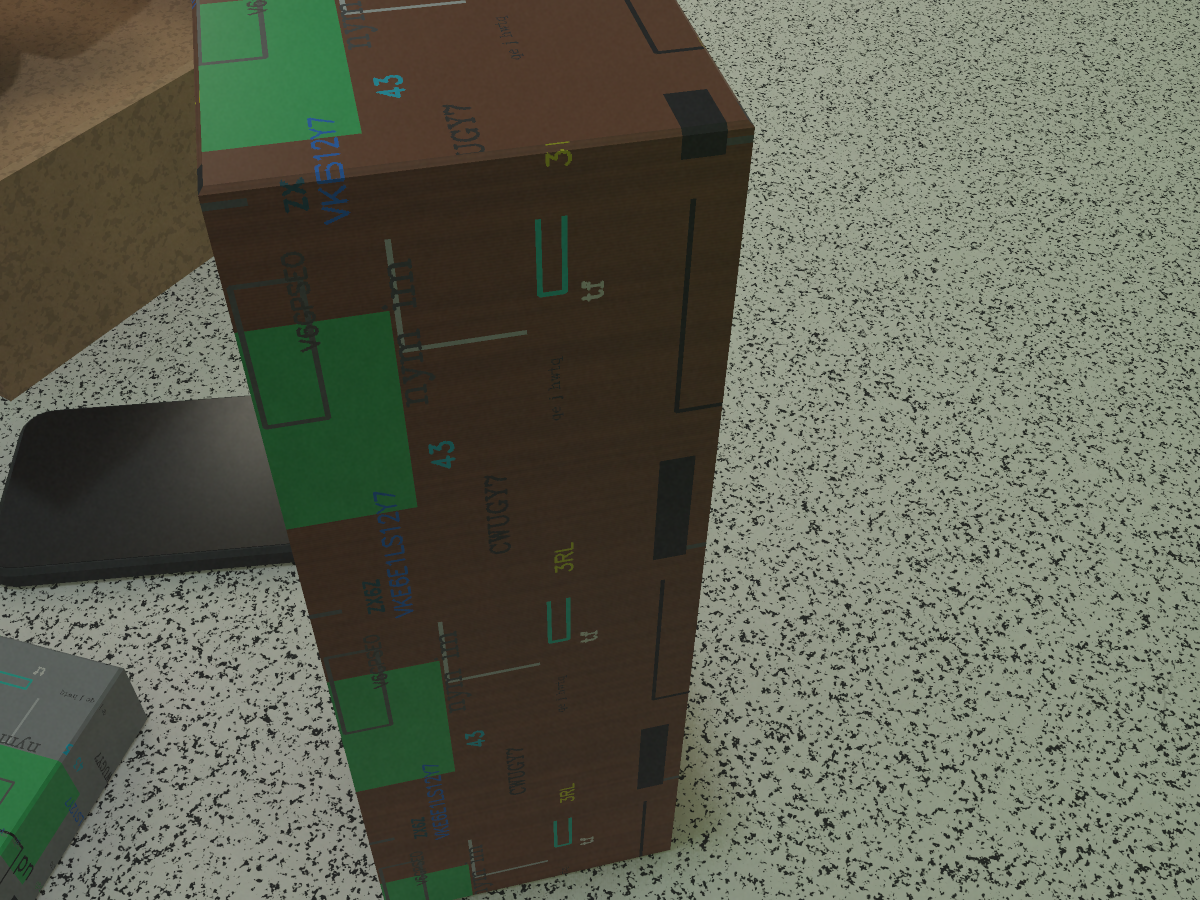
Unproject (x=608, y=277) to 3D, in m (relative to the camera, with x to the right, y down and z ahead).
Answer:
(0.001, -0.025, 0.175)

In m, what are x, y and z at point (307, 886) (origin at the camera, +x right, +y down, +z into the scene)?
(-0.073, 0.109, 0.306)

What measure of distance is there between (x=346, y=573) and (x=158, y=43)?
47.9 cm

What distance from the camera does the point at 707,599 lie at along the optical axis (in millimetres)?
369

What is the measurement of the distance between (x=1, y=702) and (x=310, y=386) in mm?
190

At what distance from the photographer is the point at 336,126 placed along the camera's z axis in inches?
6.30

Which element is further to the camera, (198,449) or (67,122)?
(67,122)

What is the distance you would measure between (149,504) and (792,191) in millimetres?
291

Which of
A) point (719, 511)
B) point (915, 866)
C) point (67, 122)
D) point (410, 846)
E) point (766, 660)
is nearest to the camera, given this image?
point (410, 846)

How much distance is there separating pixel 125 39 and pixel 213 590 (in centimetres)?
35.3

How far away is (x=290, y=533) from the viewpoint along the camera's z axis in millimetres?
196

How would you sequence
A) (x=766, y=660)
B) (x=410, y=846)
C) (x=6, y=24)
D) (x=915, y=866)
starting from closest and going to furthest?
1. (x=410, y=846)
2. (x=915, y=866)
3. (x=766, y=660)
4. (x=6, y=24)

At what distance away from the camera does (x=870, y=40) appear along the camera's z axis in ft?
2.01

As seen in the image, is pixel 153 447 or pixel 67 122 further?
pixel 67 122

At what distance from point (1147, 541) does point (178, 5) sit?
521 mm

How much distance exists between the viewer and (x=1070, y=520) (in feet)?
1.29

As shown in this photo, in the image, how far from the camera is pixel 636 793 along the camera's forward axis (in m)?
0.29

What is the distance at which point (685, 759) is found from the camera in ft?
1.09

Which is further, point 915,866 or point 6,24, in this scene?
point 6,24

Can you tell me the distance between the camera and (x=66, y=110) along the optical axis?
55.2cm

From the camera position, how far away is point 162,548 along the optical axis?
0.37 metres

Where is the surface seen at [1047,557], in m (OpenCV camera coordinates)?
(0.140, 0.034, 0.382)

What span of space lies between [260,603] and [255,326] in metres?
0.22
